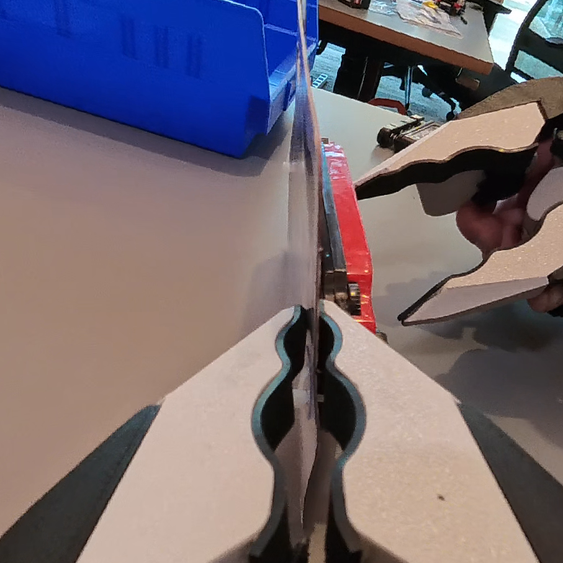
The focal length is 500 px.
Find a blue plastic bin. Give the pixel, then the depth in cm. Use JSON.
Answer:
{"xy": [77, 9], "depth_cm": 37.8}

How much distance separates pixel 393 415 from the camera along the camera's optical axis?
8.8 cm

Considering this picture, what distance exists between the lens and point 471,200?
0.287 metres

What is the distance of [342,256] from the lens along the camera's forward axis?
0.540 feet

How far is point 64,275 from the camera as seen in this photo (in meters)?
0.270

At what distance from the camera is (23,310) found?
24.5 centimetres

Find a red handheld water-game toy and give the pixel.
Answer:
(351, 228)

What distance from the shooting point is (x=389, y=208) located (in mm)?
408

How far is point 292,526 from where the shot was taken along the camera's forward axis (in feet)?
0.582

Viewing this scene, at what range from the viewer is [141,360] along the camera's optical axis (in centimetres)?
23.2

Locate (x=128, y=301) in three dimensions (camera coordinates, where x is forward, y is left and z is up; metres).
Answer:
(0.263, 0.076, -0.014)
